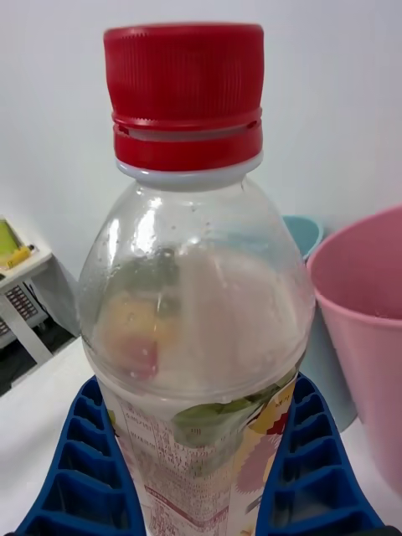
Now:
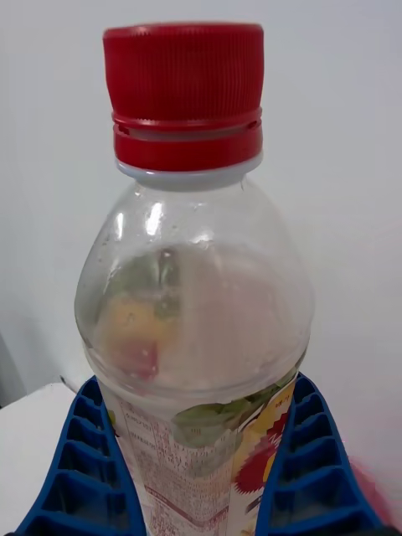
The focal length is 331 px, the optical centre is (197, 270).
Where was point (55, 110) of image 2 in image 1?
out of view
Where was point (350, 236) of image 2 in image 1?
out of view
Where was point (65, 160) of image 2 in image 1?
[79, 27]
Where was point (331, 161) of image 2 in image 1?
out of view
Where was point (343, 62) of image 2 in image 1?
out of view
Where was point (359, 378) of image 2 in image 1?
out of view
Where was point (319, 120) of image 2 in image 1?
out of view
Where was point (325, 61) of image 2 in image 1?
out of view
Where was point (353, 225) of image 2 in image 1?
out of view
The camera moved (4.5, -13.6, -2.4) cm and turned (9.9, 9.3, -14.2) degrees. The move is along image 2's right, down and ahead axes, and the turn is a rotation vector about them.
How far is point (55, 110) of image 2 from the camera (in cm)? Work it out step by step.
In image 1: out of view, so can't triangulate
Depth by eye ≈ 51.5 cm
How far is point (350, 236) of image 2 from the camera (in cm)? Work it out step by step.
In image 1: out of view, so can't triangulate
Depth by eye ≈ 25.5 cm
